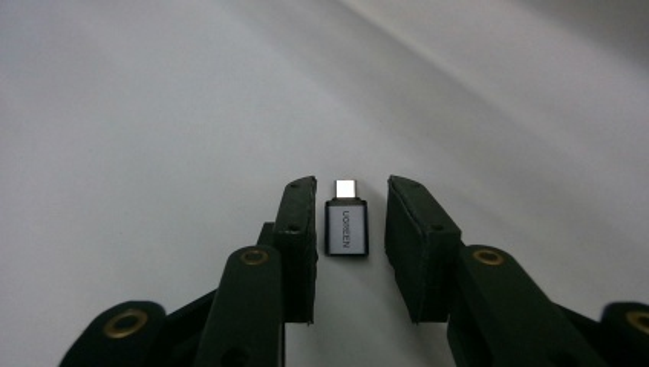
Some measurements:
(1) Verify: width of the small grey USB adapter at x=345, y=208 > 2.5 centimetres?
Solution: No
